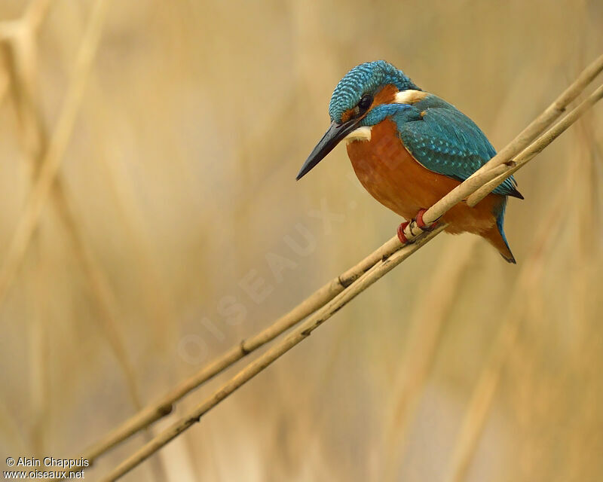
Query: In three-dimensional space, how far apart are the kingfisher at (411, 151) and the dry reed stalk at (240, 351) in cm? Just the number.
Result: 12.0
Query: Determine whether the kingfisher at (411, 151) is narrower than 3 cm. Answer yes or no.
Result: no
